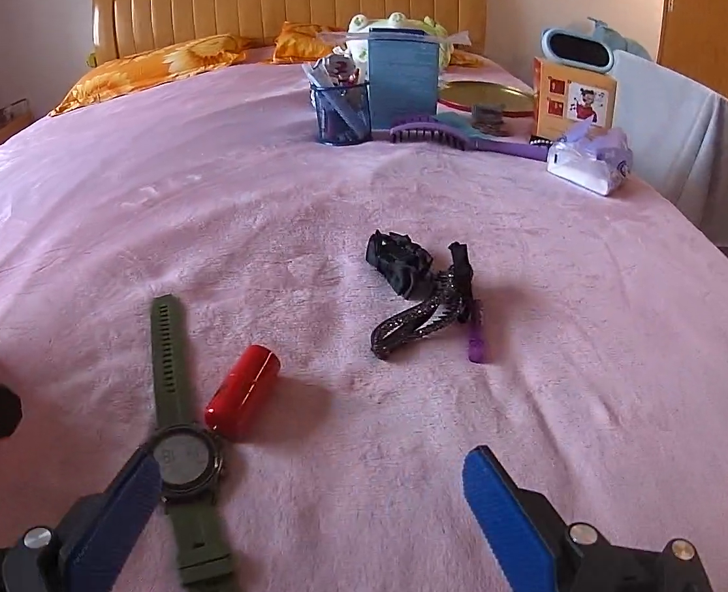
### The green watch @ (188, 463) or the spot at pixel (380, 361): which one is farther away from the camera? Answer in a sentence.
In terms of distance to the camera, between the green watch @ (188, 463) and the spot at pixel (380, 361) the larger belongs to the spot at pixel (380, 361).

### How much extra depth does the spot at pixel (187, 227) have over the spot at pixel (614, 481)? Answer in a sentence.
The depth of the spot at pixel (187, 227) exceeds that of the spot at pixel (614, 481) by 17.2 cm.

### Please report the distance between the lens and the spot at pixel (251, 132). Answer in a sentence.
The spot at pixel (251, 132) is at a depth of 58.2 cm.

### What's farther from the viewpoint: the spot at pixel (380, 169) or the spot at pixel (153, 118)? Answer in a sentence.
Of the spot at pixel (380, 169) and the spot at pixel (153, 118), the camera is farther from the spot at pixel (153, 118).

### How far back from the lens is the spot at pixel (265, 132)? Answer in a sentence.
From the viewpoint of this photo, the spot at pixel (265, 132) is 58.7 cm away.

